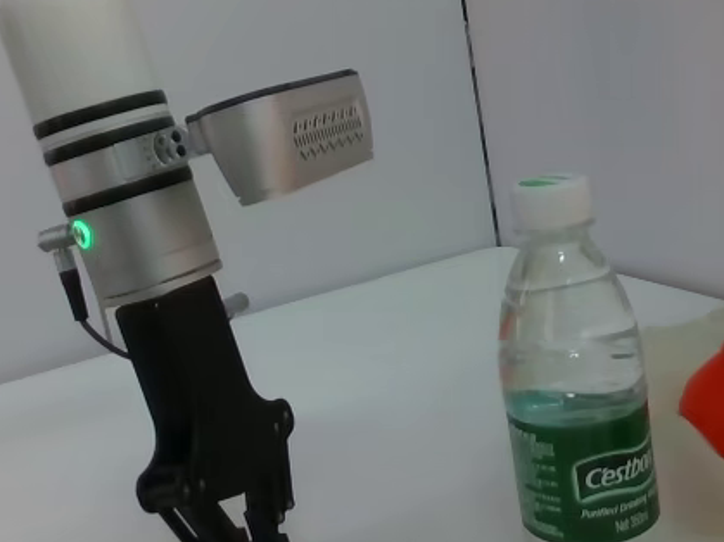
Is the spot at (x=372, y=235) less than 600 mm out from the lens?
no
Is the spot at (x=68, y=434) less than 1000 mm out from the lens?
yes
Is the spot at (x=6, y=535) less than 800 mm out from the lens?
yes
